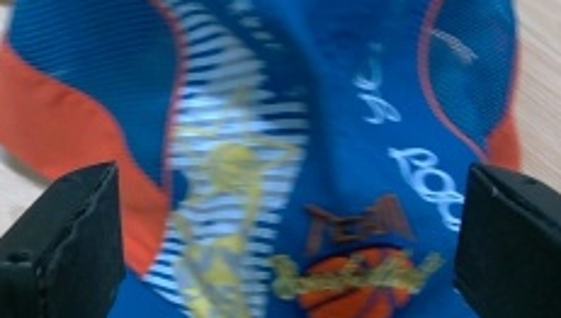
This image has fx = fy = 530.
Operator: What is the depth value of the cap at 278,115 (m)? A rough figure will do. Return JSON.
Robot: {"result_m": 0.14}
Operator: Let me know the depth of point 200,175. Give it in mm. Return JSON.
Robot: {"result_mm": 150}
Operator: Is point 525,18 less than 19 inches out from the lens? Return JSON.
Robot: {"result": true}
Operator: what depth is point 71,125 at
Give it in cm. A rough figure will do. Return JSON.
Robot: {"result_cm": 17}
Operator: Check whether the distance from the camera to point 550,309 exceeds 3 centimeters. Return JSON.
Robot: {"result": true}
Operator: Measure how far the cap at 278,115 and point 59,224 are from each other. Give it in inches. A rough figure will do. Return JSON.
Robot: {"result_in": 3}
